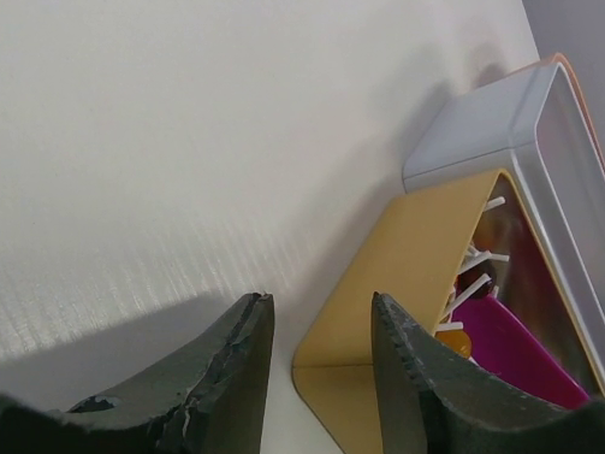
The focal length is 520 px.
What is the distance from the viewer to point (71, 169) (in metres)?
0.13

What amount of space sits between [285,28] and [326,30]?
0.03 m

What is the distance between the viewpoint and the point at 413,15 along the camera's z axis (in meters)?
0.29

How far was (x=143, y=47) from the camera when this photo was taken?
148 mm

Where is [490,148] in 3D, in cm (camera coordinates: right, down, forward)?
(8.0, -3.3, 22.0)

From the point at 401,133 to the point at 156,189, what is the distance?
142 mm

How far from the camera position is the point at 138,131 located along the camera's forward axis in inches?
5.58

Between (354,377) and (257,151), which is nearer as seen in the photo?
(354,377)

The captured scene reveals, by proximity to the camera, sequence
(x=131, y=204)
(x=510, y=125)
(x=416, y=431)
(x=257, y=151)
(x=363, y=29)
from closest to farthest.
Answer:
(x=416, y=431) → (x=131, y=204) → (x=257, y=151) → (x=510, y=125) → (x=363, y=29)

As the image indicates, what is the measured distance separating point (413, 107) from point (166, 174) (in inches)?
6.26

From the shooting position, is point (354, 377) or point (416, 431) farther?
point (354, 377)

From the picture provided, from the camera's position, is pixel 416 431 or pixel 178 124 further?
pixel 178 124

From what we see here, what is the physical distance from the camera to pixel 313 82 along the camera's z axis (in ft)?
0.67

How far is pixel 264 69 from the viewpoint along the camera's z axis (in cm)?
18.5

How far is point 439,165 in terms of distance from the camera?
0.770ft

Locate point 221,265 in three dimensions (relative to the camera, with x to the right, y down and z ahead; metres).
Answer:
(-0.023, 0.011, 0.153)

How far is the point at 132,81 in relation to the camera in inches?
5.64

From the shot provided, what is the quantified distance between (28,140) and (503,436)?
0.12 metres

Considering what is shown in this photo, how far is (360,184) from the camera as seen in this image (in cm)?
21.5

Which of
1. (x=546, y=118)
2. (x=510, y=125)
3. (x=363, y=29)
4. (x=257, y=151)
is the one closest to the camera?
(x=257, y=151)

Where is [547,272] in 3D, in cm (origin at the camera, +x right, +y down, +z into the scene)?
(11.4, 2.1, 23.6)

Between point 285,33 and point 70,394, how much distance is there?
144mm

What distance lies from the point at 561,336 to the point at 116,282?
21.9cm
